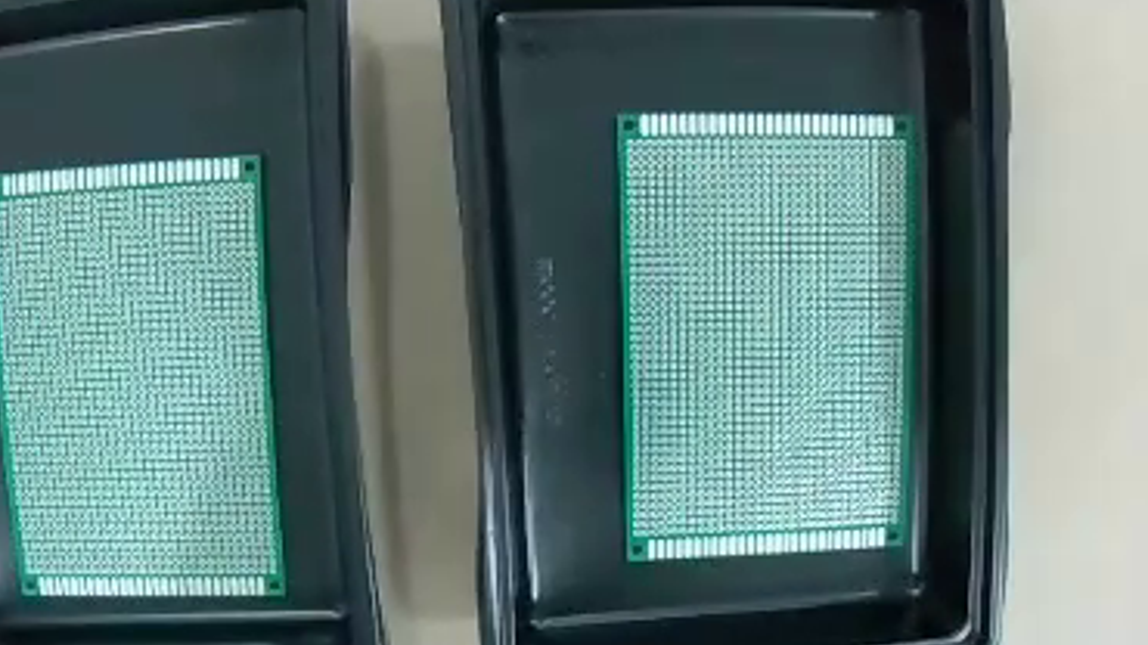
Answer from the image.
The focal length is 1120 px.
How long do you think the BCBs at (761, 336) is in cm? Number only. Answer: 12.0
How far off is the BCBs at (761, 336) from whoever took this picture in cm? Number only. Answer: 29.4
